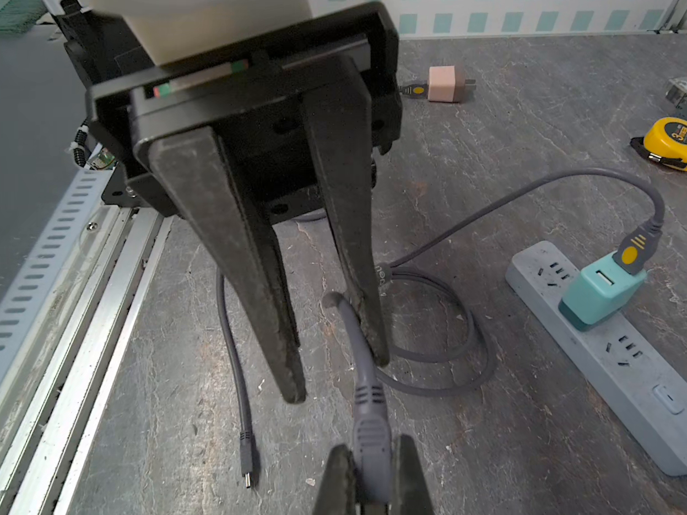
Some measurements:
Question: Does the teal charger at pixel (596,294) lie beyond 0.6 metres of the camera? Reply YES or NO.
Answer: NO

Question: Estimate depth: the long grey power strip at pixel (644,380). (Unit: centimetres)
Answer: 24.3 centimetres

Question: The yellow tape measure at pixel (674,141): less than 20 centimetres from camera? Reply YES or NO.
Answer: NO

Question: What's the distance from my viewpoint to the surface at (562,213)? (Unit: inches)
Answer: 14.4 inches

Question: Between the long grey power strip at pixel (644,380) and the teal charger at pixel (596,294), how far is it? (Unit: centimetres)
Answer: 6.9 centimetres

